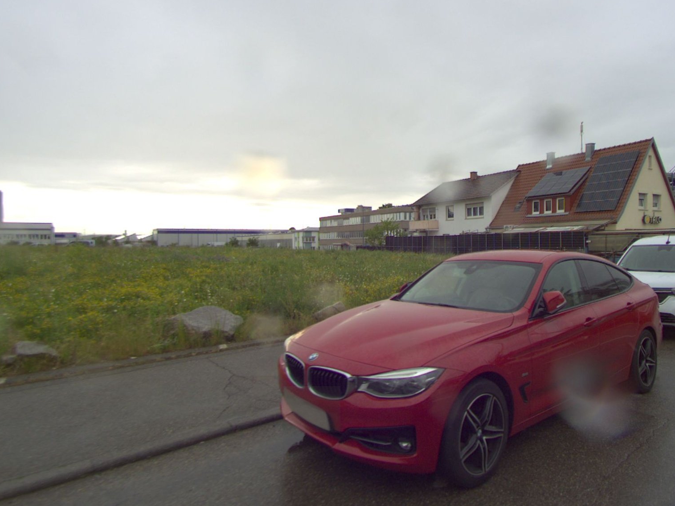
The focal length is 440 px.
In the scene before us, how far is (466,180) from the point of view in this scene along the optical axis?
47.3 metres

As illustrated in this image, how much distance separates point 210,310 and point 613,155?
3495 cm

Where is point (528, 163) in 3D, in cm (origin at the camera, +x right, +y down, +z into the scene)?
(1798, -807, 4027)

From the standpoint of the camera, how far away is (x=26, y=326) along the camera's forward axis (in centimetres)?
720

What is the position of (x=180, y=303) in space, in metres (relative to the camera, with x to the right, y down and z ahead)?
(-2.42, 0.76, 7.10)

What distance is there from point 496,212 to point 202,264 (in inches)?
1182

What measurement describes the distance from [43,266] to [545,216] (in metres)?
33.5

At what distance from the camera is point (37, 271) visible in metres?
14.1

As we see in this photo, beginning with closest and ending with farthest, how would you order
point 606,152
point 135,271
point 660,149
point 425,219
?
1. point 135,271
2. point 660,149
3. point 606,152
4. point 425,219

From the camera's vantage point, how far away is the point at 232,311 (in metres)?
7.96

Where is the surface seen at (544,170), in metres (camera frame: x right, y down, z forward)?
(18.32, -7.04, 37.82)

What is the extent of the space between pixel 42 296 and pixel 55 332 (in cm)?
357

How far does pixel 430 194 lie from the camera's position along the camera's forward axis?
4952 centimetres

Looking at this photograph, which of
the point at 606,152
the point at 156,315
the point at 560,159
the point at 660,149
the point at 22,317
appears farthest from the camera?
the point at 560,159

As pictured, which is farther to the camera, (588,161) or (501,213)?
(501,213)

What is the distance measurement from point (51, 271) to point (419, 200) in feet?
130

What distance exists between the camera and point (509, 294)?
4802mm

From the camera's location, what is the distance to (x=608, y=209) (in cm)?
2980

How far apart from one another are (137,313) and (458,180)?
4587 centimetres

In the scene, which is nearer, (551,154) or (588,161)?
(588,161)

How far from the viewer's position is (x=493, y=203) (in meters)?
39.2

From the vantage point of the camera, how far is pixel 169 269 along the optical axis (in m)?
15.9

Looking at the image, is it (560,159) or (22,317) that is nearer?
(22,317)
